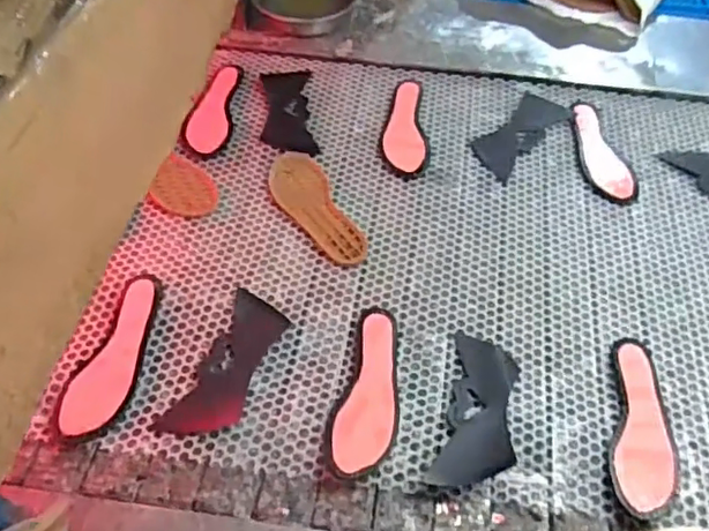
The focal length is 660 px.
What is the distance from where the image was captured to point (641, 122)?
1.134 metres

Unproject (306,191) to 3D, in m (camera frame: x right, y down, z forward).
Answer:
(-0.074, -0.115, 1.017)

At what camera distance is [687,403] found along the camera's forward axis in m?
0.807

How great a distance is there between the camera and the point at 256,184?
1029 mm

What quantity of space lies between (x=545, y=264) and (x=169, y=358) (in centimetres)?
53.6

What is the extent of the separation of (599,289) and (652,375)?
0.145m

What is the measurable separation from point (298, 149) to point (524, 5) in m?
0.571

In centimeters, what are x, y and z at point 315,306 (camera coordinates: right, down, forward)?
(-5.2, 5.6, 89.2)

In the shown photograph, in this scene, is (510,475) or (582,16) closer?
(510,475)

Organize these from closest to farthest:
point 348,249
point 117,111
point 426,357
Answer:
point 117,111
point 426,357
point 348,249

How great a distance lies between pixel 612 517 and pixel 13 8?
779mm

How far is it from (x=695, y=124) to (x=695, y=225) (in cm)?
24.8

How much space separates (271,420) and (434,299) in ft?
0.906

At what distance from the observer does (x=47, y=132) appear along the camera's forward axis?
0.624 m

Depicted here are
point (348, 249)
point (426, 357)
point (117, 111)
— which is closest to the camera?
point (117, 111)

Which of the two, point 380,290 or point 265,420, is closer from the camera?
point 265,420

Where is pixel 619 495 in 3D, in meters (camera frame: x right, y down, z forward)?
(0.294, 0.256, 0.719)

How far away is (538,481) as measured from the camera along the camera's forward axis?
0.748 meters

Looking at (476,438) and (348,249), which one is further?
(348,249)

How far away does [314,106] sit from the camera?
3.724 feet

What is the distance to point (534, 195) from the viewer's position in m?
1.027

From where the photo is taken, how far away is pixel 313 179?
103.1 centimetres

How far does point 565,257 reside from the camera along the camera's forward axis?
3.129 feet
